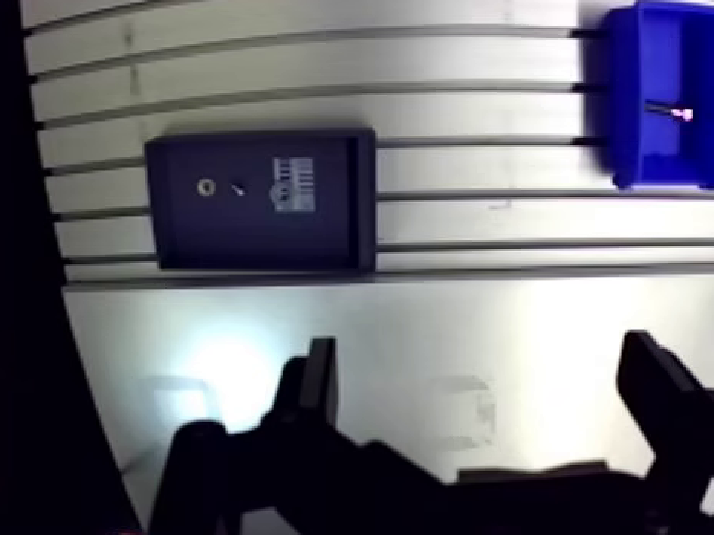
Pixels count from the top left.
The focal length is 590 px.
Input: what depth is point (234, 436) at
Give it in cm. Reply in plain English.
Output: Maybe 12.3 cm.
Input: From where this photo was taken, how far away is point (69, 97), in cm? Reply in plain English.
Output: I'd estimate 51.6 cm.
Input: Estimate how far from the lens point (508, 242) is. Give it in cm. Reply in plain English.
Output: Looks like 54.8 cm.
